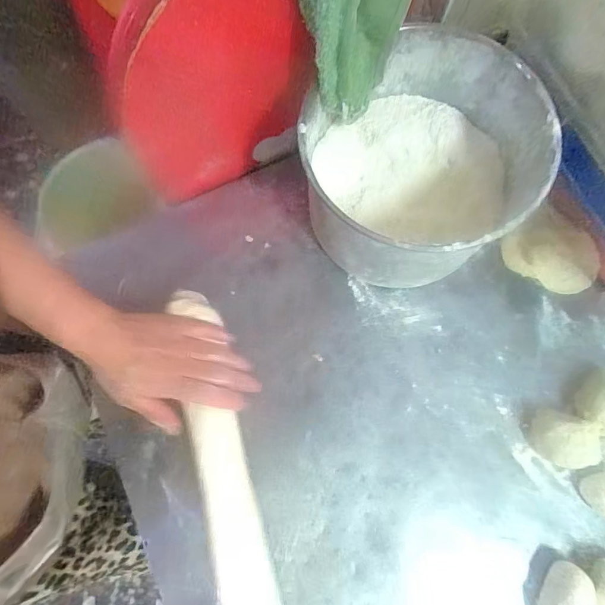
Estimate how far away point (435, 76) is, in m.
0.347
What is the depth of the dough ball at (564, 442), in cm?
41.0
